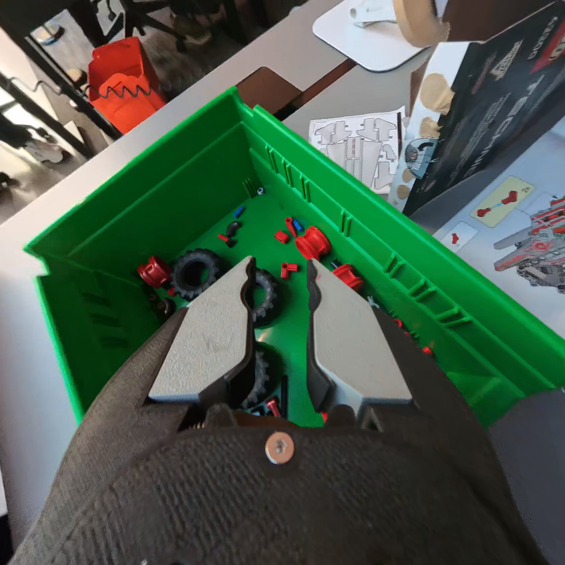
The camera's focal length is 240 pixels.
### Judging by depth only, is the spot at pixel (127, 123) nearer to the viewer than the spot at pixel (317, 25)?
No

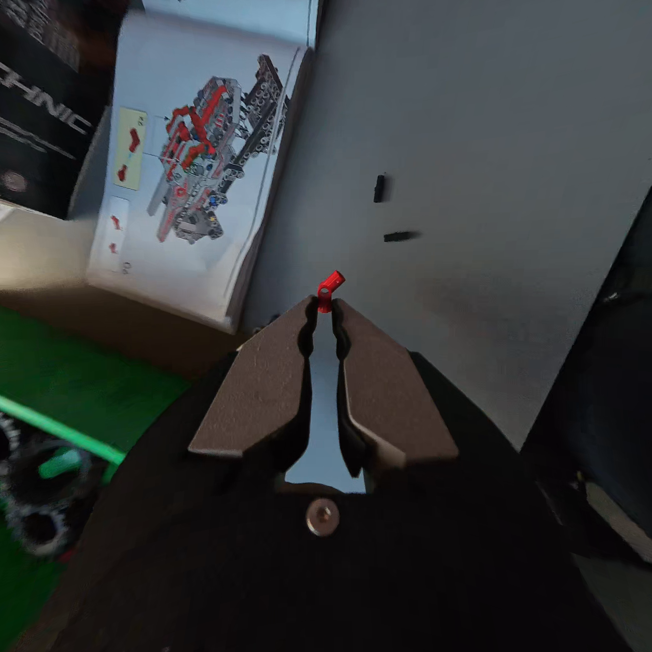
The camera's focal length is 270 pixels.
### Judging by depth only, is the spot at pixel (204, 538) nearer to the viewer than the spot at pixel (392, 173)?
Yes

